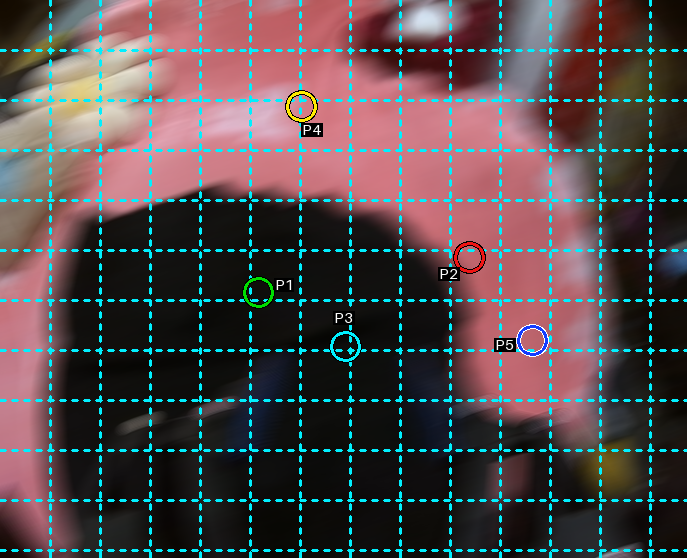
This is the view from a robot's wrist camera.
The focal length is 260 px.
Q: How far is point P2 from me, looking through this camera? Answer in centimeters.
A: 37.4 cm.
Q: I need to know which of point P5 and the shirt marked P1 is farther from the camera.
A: Point P5.
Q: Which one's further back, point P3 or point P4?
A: Point P4.
